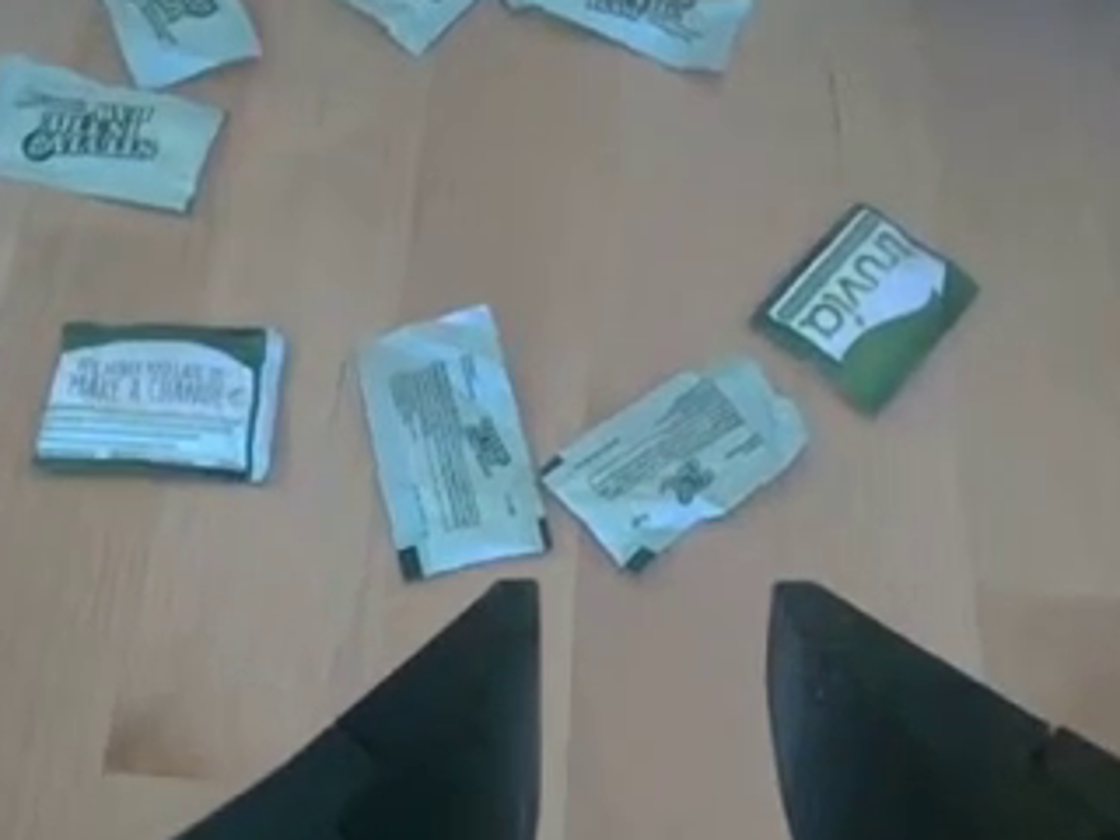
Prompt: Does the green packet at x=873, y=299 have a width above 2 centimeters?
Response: yes

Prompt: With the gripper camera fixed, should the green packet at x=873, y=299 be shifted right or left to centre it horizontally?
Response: left

